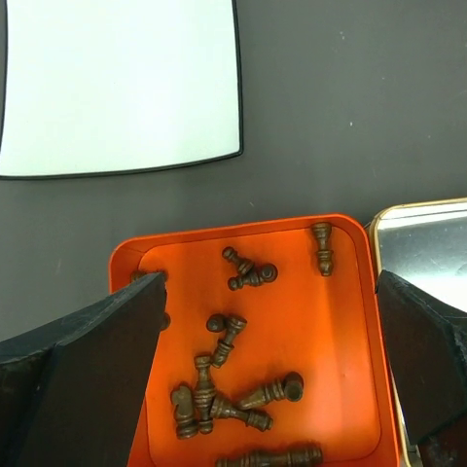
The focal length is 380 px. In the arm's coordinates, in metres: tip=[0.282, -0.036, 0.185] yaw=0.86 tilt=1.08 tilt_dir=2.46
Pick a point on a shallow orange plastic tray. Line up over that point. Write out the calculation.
Shallow orange plastic tray: at (314, 325)
Going straight down, the gripper lands at: (279, 298)
Error right in the picture ≈ 0.028 m
Error up in the picture ≈ -0.021 m
Picture right, in the arm's axes = (cos(yaw), sin(yaw)) = (cos(0.86), sin(0.86)) = (0.652, 0.758)
Picture up, in the arm's axes = (-sin(yaw), cos(yaw)) = (-0.758, 0.652)
Move = error right × picture right + error up × picture up = 0.028 × (0.652, 0.758) + (-0.021) × (-0.758, 0.652) = (0.034, 0.008) m
Target = tip + move = (0.282, -0.036) + (0.034, 0.008) = (0.316, -0.028) m
Length of the move = √(0.034² + 0.008²) = 0.035 m
Lined up to begin with (within 0.02 m)? 0.035 ≥ 0.02, so no
